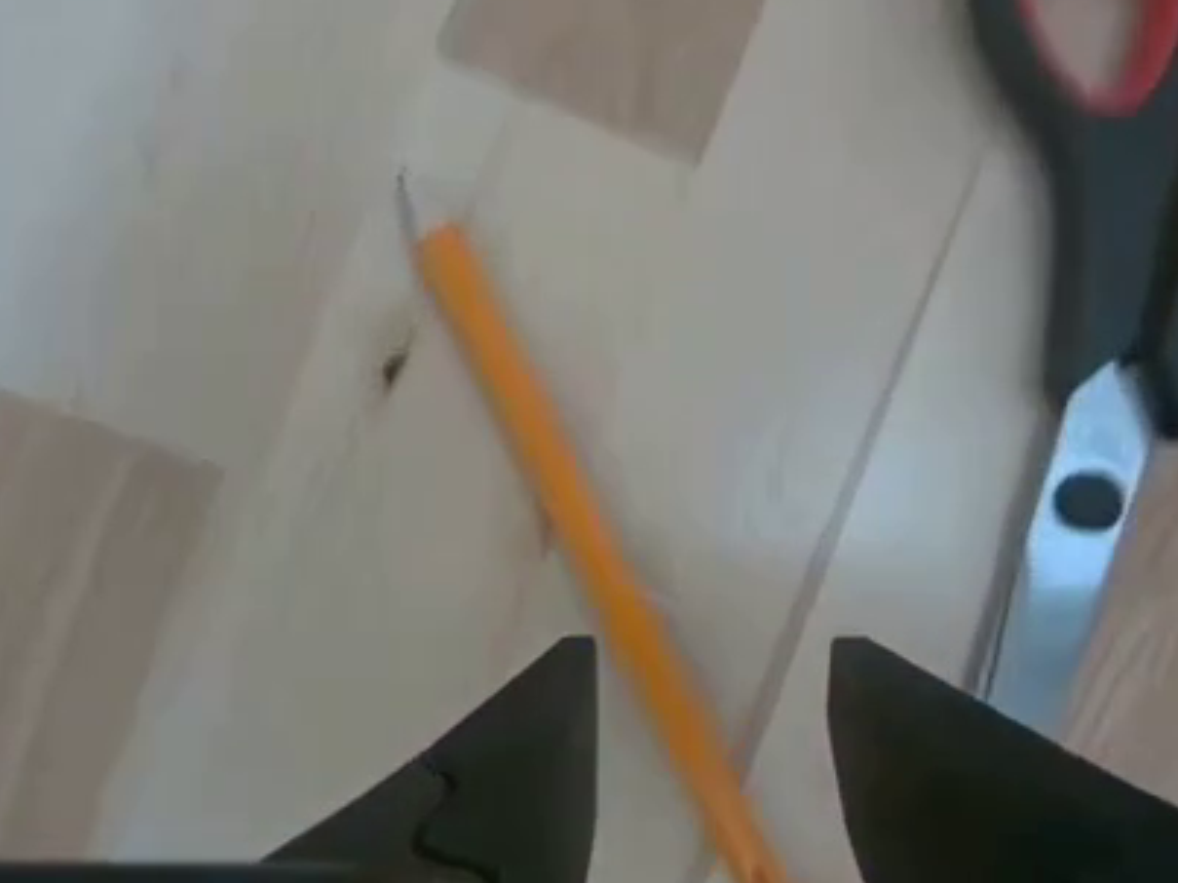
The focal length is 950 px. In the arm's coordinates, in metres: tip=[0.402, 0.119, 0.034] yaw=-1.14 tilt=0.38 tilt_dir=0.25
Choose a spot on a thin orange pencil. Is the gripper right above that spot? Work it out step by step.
Thin orange pencil: pixel (609, 609)
Spot straight below the gripper: (670, 627)
Error right in the picture ≈ -0.010 m
Error up in the picture ≈ 0.002 m
Picture right, in the arm's axes = (cos(yaw), sin(yaw)) = (cos(-1.14), sin(-1.14)) = (0.418, -0.909)
Picture up, in the arm's axes = (-sin(yaw), cos(yaw)) = (0.909, 0.418)
Move = error right × picture right + error up × picture up = -0.010 × (0.418, -0.909) + 0.002 × (0.909, 0.418) = (-0.002, 0.010) m
Goal = tip + move = (0.402, 0.119) + (-0.002, 0.010) = (0.400, 0.129) m
Distance to move = √((-0.002)² + 0.010²) = 0.010 m
Lined up (within 0.02 m)? 0.010 < 0.02, so yes
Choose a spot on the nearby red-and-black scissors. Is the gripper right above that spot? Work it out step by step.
Nearby red-and-black scissors: pixel (1164, 194)
Spot straight below the gripper: (670, 627)
Error right in the picture ≈ 0.080 m
Error up in the picture ≈ 0.070 m
Picture right, in the arm's axes = (cos(yaw), sin(yaw)) = (cos(-1.14), sin(-1.14)) = (0.418, -0.909)
Picture up, in the arm's axes = (-sin(yaw), cos(yaw)) = (0.909, 0.418)
Move = error right × picture right + error up × picture up = 0.080 × (0.418, -0.909) + 0.070 × (0.909, 0.418) = (0.097, -0.043) m
Goal = tip + move = (0.402, 0.119) + (0.097, -0.043) = (0.499, 0.076) m
Distance to move = √(0.097² + (-0.043)²) = 0.106 m
Lined up (within 0.02 m)? 0.106 ≥ 0.02, so no
